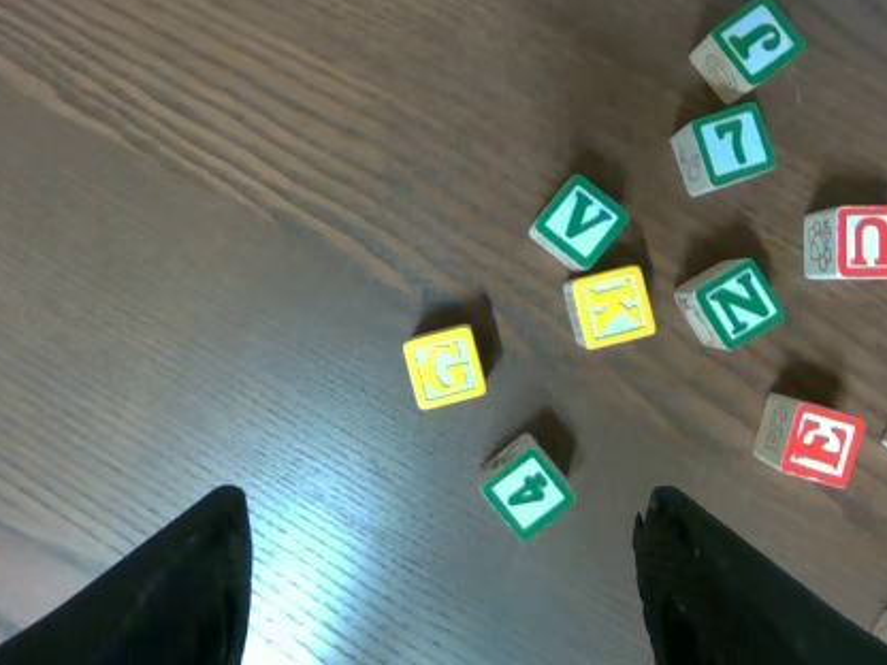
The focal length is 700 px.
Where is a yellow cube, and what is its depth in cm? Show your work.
Pixel: (440, 354)
Endpoints: (435, 334), (453, 402)
Size in pixels = √((453 - 435)² + (402 - 334)²) = 70 px
True size ≈ 3.0 cm
Distance = focal length · true size / size in pixels = 700 · 3.0 / 70 = 30.0 cm
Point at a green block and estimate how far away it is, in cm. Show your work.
Pixel: (583, 220)
Endpoints: (554, 257), (603, 195)
Size in pixels = √((603 - 554)² + (257 - 195)²) = 79 px
True size ≈ 3.3 cm
Distance = focal length · true size / size in pixels = 700 · 3.3 / 79 = 29.2 cm
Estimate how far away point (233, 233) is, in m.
0.331
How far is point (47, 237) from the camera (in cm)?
33.5
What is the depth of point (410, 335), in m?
0.326
